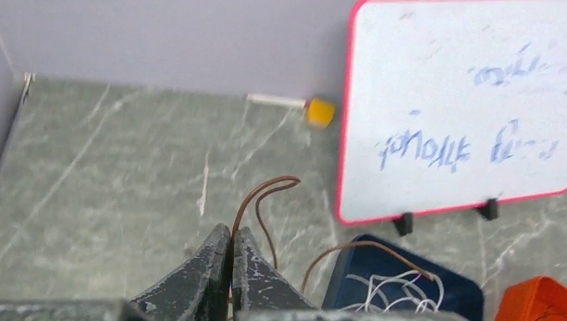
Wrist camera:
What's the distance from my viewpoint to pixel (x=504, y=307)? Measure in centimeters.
Pixel (x=504, y=307) sits about 57.5 cm away.
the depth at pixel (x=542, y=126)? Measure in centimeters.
It's roughly 61.7 cm from the lens.
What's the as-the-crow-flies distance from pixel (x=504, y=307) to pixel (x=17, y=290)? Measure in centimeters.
The distance is about 64.7 cm.
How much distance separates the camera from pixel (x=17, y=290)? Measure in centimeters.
Roughly 44.3 cm from the viewpoint.
